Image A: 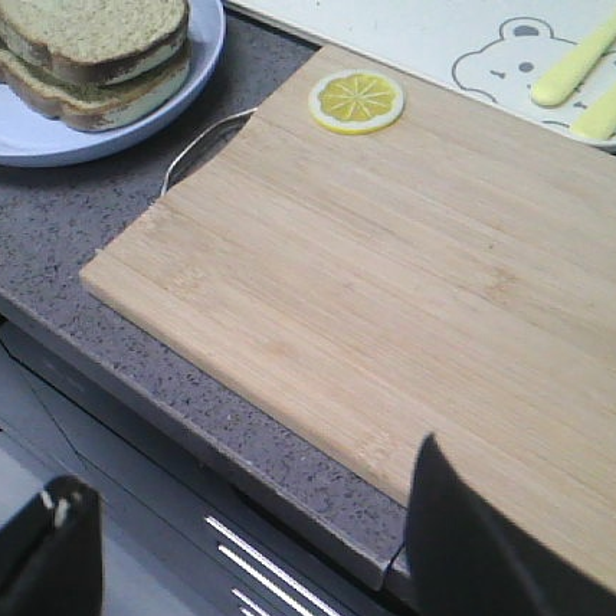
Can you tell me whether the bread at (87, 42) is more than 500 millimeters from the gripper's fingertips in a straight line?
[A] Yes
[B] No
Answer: [B] No
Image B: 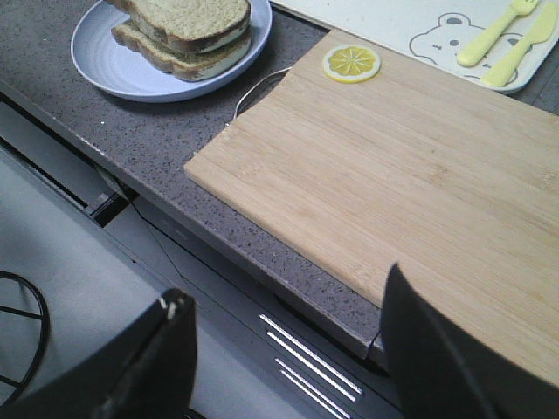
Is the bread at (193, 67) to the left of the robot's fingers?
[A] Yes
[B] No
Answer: [A] Yes
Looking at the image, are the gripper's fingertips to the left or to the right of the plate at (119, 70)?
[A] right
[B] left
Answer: [A] right
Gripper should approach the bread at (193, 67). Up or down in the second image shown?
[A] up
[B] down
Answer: [A] up
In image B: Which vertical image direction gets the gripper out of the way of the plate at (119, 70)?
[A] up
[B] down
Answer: [B] down
